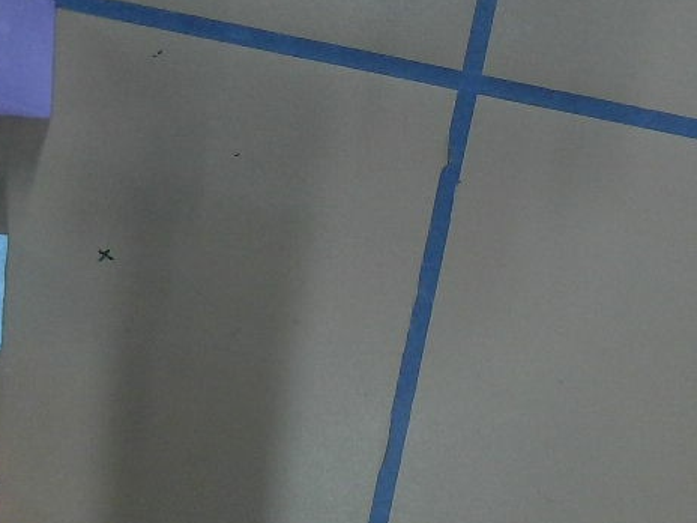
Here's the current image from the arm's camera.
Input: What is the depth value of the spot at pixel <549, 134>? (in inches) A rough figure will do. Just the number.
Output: 14
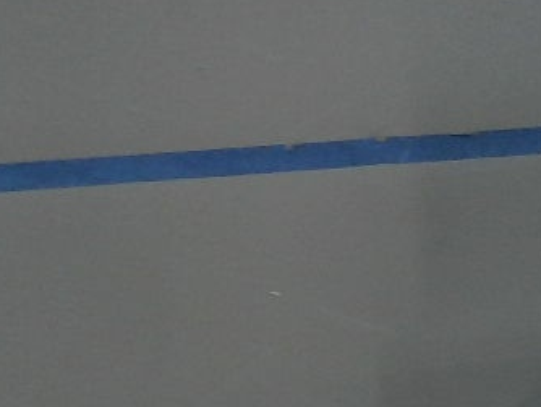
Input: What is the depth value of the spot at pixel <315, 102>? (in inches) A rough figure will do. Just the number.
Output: 11
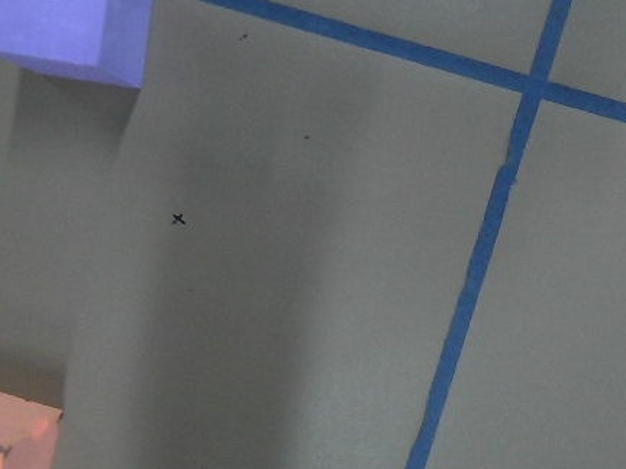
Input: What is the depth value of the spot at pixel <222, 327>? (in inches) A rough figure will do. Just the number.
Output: 15
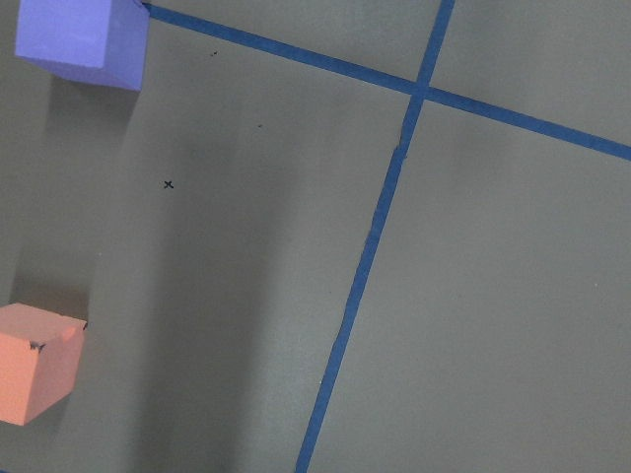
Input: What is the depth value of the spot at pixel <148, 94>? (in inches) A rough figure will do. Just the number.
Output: 14
